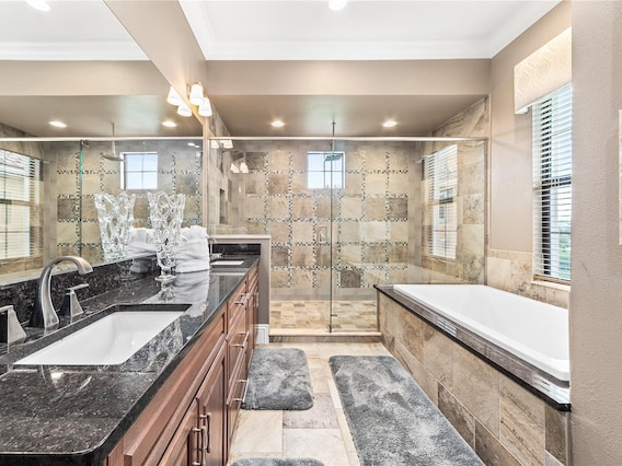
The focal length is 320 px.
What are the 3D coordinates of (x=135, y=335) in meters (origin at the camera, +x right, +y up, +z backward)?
(-0.63, -0.36, -1.11)

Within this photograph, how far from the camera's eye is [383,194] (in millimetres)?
4519

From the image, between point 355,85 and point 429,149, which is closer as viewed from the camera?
point 355,85

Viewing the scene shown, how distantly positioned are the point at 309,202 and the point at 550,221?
9.74 feet

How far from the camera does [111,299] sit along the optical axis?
125cm

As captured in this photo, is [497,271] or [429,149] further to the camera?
[429,149]

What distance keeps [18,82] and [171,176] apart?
1.15 meters

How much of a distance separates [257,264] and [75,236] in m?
1.95

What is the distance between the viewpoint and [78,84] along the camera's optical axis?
1186mm

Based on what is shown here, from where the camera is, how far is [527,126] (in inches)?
107

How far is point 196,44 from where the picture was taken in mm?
2771

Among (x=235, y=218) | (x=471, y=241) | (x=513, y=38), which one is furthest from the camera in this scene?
(x=235, y=218)

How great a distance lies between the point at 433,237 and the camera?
4044mm

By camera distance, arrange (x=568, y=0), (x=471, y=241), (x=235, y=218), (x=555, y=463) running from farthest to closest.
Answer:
(x=235, y=218), (x=471, y=241), (x=568, y=0), (x=555, y=463)

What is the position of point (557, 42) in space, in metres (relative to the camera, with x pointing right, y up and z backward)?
(1.75, 1.36, -2.28)

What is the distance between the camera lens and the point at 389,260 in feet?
14.6

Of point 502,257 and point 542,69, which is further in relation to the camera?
point 502,257

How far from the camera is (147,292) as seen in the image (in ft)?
4.54

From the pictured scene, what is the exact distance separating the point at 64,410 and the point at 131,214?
1.32m

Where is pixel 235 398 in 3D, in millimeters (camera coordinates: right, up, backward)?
(-399, -879, -1671)

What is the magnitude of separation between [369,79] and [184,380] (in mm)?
3121

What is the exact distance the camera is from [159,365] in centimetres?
66

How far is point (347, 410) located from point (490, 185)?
2555 mm
